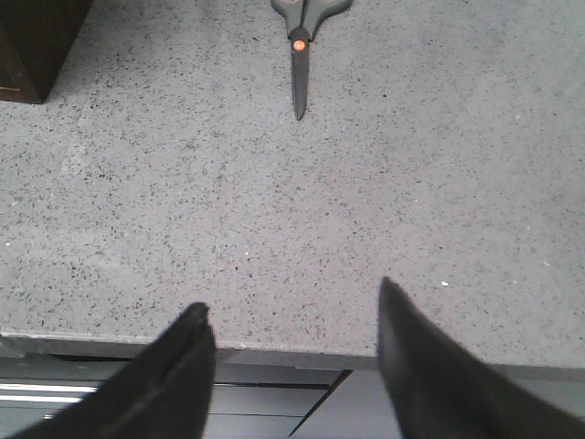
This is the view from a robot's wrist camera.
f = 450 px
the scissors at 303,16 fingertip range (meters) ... 0.365
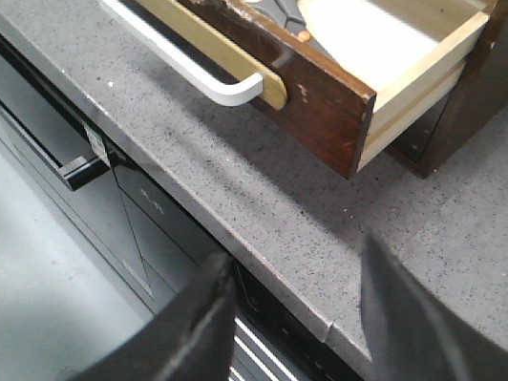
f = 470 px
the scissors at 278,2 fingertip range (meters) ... 0.332
